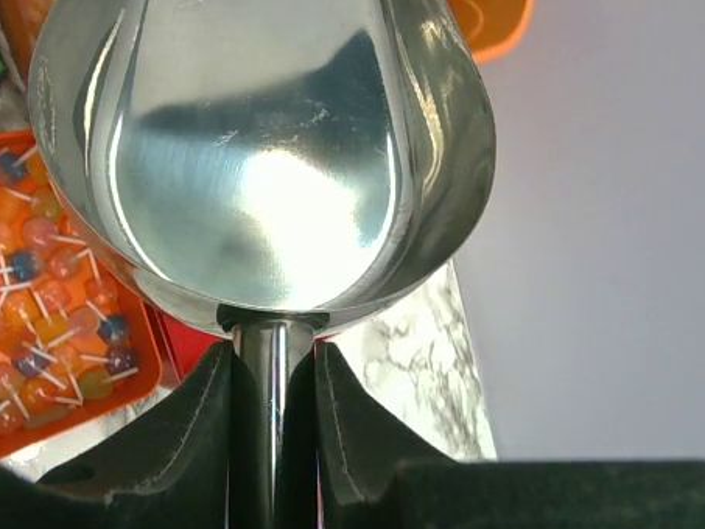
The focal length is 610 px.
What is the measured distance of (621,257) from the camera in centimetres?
55.0

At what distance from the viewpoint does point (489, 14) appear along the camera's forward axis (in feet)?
1.65

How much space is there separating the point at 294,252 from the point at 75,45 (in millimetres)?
72

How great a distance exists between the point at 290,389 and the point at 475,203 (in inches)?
2.72

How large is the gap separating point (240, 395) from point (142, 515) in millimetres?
66

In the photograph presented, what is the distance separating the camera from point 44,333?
397mm

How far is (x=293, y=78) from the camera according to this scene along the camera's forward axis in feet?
0.51

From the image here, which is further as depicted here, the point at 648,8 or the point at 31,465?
the point at 648,8

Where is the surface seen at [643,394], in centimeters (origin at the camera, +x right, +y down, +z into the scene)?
(26.4, 11.9, 57.5)

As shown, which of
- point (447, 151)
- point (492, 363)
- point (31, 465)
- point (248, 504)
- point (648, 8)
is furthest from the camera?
point (492, 363)

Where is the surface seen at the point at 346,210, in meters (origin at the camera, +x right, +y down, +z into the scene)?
(-0.002, -0.013, 0.154)

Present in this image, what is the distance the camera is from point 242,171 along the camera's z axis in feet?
0.49

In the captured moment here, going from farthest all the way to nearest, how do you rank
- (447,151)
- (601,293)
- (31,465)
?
(601,293) → (31,465) → (447,151)

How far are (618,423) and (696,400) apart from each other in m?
0.08

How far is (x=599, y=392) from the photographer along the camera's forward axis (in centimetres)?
60.9

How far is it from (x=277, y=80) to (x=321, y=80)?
0.01m

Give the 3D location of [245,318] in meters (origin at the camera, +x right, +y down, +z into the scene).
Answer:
(-0.024, 0.012, 0.136)

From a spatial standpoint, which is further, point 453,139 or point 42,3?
point 42,3

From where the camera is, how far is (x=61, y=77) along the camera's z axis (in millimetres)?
139

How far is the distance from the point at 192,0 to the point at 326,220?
0.211ft

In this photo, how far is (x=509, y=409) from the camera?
699 millimetres

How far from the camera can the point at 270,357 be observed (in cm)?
12.9
